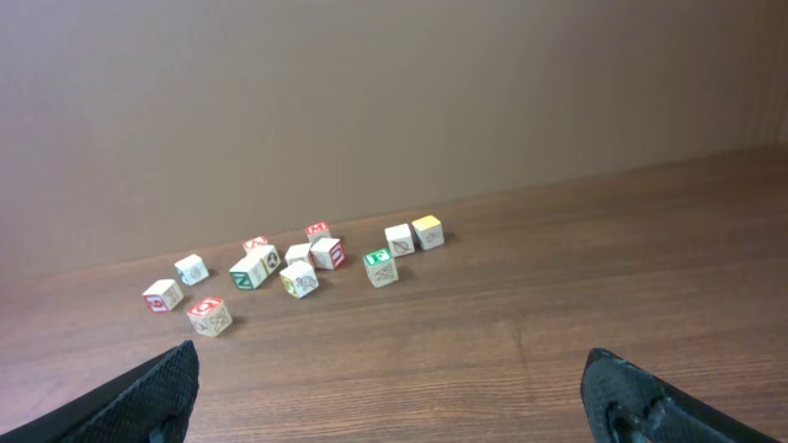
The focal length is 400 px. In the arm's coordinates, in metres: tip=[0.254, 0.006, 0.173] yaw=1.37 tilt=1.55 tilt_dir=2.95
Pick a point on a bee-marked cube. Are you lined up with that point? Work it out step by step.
Bee-marked cube: at (209, 314)
Where the gripper would land if it went straight down: below the image
Gap right in the image ≈ -0.235 m
Gap up in the image ≈ 0.274 m
Image right, in the arm's axes = (cos(yaw), sin(yaw)) = (cos(1.37), sin(1.37)) = (0.199, 0.980)
Image up, in the arm's axes = (-sin(yaw), cos(yaw)) = (-0.980, 0.199)
Move = gap right × image right + gap up × image up = -0.235 × (0.199, 0.980) + 0.274 × (-0.980, 0.199) = (-0.315, -0.176) m
Target = tip + move = (0.254, 0.006) + (-0.315, -0.176) = (-0.061, -0.170) m
Length of the move = √((-0.315)² + (-0.176)²) = 0.361 m
Lined up (within 0.02 m)? 0.361 ≥ 0.02, so no
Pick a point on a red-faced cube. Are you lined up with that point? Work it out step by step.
Red-faced cube: at (326, 250)
Where the gripper would land if it went straight down: below the image
Gap right in the image ≈ -0.118 m
Gap up in the image ≈ 0.368 m
Image right, in the arm's axes = (cos(yaw), sin(yaw)) = (cos(1.37), sin(1.37)) = (0.199, 0.980)
Image up, in the arm's axes = (-sin(yaw), cos(yaw)) = (-0.980, 0.199)
Move = gap right × image right + gap up × image up = -0.118 × (0.199, 0.980) + 0.368 × (-0.980, 0.199) = (-0.384, -0.042) m
Target = tip + move = (0.254, 0.006) + (-0.384, -0.042) = (-0.130, -0.036) m
Length of the move = √((-0.384)² + (-0.042)²) = 0.386 m
Lined up (within 0.02 m)? 0.386 ≥ 0.02, so no
